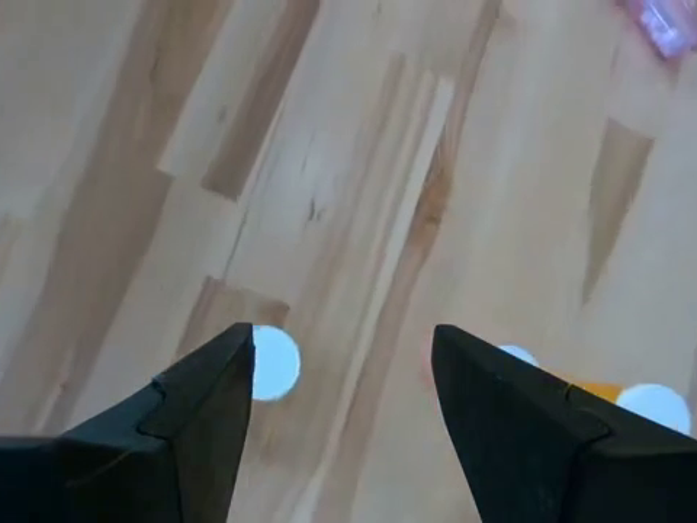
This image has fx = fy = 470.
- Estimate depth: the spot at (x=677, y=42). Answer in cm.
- Approximately 30.1 centimeters.
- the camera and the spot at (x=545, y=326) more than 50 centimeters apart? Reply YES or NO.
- NO.
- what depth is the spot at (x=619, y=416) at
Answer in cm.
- Approximately 6.9 centimeters.
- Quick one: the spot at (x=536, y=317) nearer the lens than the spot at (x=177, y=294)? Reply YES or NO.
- NO.
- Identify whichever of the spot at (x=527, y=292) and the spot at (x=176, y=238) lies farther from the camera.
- The spot at (x=527, y=292).
